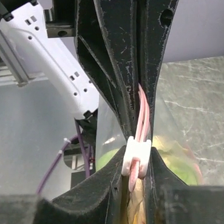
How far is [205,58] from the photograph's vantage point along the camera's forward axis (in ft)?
2.385

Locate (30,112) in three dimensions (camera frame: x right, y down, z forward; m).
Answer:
(-0.209, 0.001, 0.719)

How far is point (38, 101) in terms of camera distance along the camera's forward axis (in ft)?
2.419

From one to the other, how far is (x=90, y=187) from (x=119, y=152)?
0.047 metres

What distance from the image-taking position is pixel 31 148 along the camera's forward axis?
2.099 ft

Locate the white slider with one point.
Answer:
(136,155)

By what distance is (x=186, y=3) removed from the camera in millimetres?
643

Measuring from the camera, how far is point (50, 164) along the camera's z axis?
1.967 ft

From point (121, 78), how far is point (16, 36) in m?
0.334

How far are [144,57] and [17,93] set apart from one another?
68.9 cm

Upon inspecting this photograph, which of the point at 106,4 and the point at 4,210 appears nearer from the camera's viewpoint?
the point at 4,210

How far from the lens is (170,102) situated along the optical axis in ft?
2.122

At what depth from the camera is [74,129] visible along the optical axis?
65.2 cm

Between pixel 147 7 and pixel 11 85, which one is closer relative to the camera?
pixel 147 7

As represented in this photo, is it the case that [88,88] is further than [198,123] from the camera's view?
No

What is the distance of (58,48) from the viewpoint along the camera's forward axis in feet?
1.460

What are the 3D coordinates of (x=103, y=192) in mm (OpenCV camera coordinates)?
(-2, 25, 81)

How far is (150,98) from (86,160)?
423 millimetres
